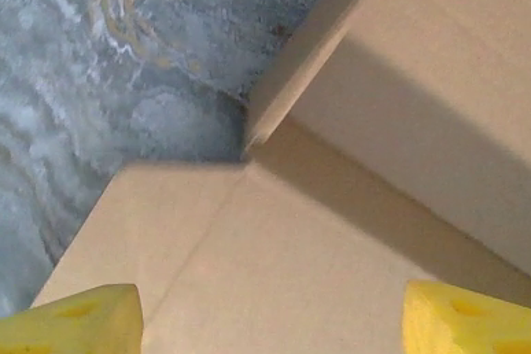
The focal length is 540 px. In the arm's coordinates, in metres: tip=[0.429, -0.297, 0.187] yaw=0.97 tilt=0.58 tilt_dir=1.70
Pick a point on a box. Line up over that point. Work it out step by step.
Box: at (482, 109)
Spot straight below the gripper: (120, 175)
Gap right in the image: about 0.193 m
Gap up in the image: about 0.019 m
Image right, in the arm's axes = (cos(yaw), sin(yaw)) = (cos(0.97), sin(0.97)) = (0.565, 0.825)
Image up, in the arm's axes = (-sin(yaw), cos(yaw)) = (-0.825, 0.565)
Move = gap right * image right + gap up * image up = 0.193 * (0.565, 0.825) + 0.019 * (-0.825, 0.565) = (0.093, 0.170) m
Target = tip + move = (0.429, -0.297) + (0.093, 0.170) = (0.522, -0.127) m
Length of the move = sqrt(0.093^2 + 0.170^2) = 0.194 m
Lined up to begin with (within 0.02 m)? 0.194 >= 0.02, so no
